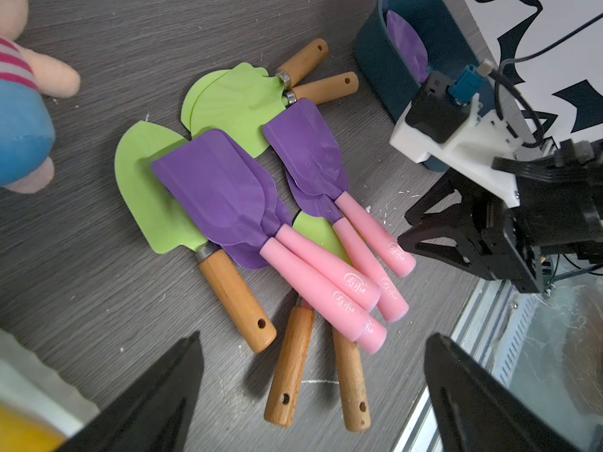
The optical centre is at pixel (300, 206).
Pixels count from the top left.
In millimeters, how far is the wooden handles from the fingertips along x, y and z, given camera axes x right, y down, z forward? Positive values mean it lies in that axis's positive direction from the fingertips.
(-54, 22, 109)

vector from the fingertips to the green blades, camera axes (x right, y down, z forward), in millimeters?
(-119, -60, 106)

